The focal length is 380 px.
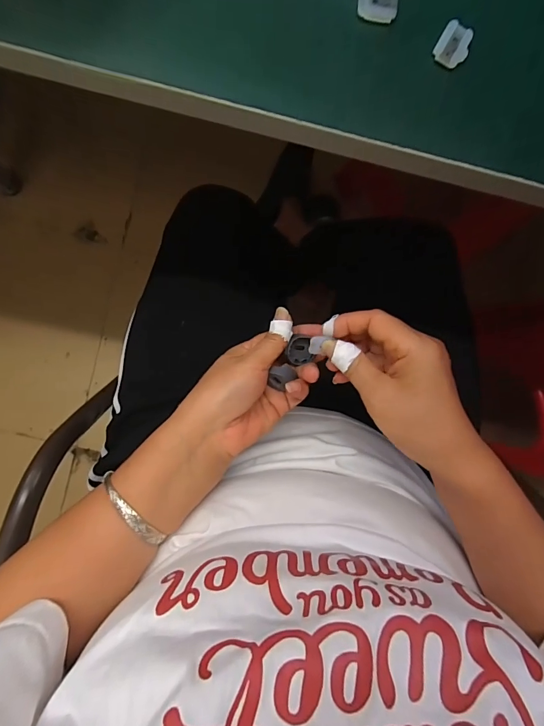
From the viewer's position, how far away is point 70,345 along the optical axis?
0.95 metres

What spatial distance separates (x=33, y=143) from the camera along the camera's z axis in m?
0.84

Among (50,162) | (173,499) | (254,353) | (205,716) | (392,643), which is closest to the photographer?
(205,716)

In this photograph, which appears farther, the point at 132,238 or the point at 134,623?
the point at 132,238

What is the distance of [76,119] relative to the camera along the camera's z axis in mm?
834

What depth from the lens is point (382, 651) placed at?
0.18 metres

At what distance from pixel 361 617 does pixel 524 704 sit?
0.266 feet

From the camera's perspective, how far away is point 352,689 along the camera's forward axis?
0.554 ft

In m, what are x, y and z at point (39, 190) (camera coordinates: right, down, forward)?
(-0.540, -0.402, 0.878)

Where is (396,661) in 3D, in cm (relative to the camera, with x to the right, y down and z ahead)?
(6.0, 14.4, 18.3)

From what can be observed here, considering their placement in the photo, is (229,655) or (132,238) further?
(132,238)

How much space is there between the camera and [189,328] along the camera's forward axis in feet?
1.87

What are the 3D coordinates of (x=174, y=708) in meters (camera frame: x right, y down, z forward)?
(-0.038, 0.135, 0.148)

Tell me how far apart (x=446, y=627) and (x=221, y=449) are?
0.564ft

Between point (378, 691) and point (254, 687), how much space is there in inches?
2.38

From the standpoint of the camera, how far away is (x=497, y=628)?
20.1 cm

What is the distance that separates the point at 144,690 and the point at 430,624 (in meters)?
0.14

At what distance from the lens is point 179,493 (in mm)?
275

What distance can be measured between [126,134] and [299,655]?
40.22 inches

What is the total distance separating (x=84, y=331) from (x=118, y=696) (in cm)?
91.1

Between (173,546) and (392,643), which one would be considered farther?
(173,546)

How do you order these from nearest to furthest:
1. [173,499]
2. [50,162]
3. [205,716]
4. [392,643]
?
[205,716] → [392,643] → [173,499] → [50,162]

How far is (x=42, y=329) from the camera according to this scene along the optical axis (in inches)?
36.70
